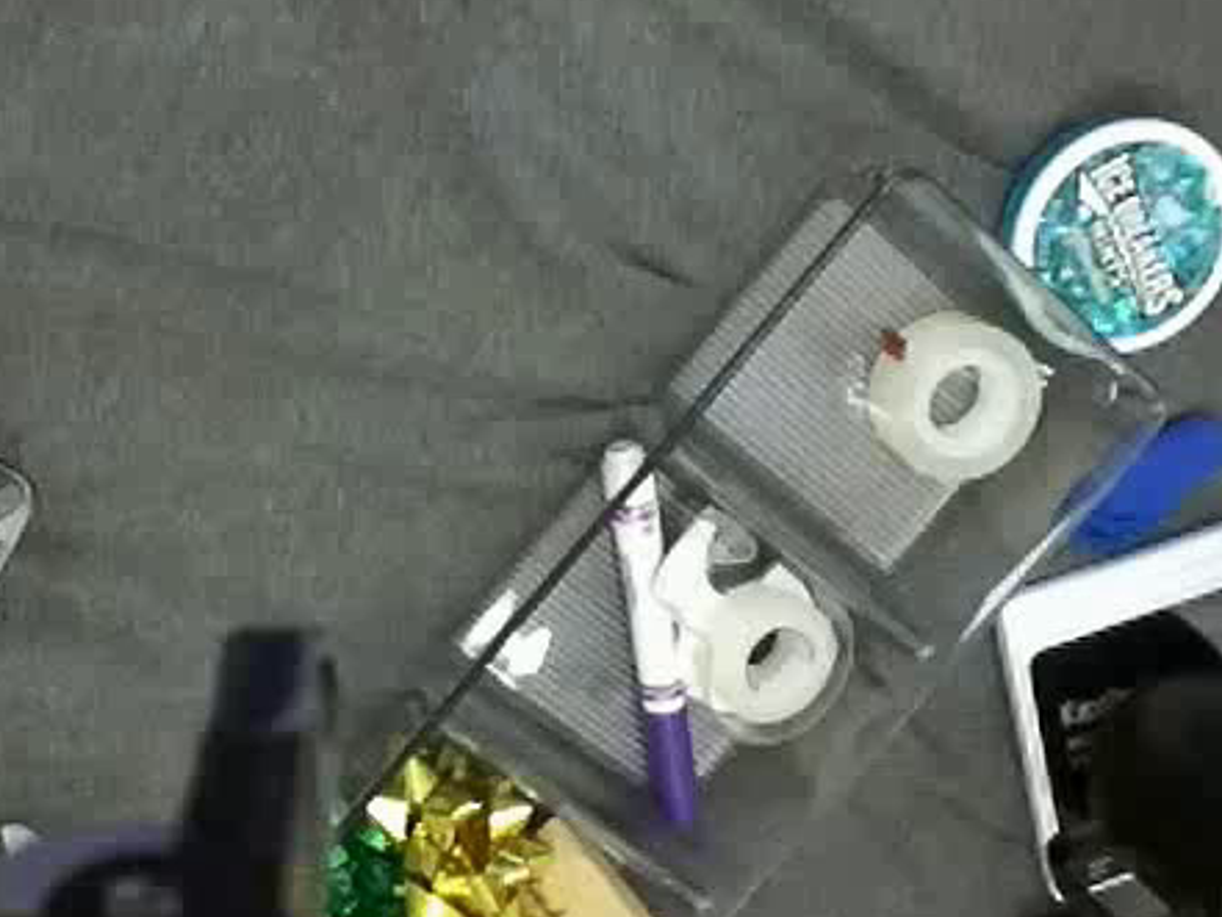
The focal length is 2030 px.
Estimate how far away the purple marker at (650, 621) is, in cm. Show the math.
Real span ≈ 13.6 cm
Edge pixels: (622, 440), (684, 831)
Apparent span = √((684 - 622)² + (831 - 440)²) = 396 px
Depth = focal length · real span / apparent span = 2030 · 13.6 / 396 = 69.7 cm
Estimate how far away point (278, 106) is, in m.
0.610
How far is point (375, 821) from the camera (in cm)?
67.1
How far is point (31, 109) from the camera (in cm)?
59.7
